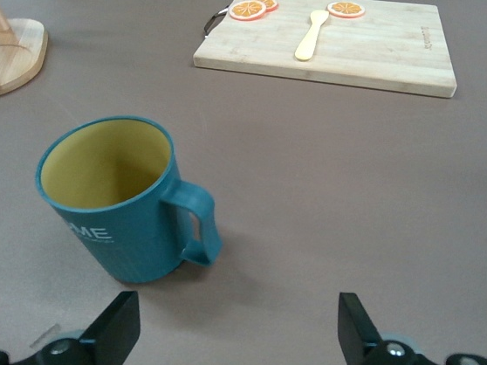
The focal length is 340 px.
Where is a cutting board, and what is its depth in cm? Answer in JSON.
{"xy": [392, 49], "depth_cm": 44.8}
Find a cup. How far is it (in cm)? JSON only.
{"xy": [109, 175], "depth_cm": 26.1}
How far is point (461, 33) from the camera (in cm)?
51.2
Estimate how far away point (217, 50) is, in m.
0.452
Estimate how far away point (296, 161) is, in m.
0.337
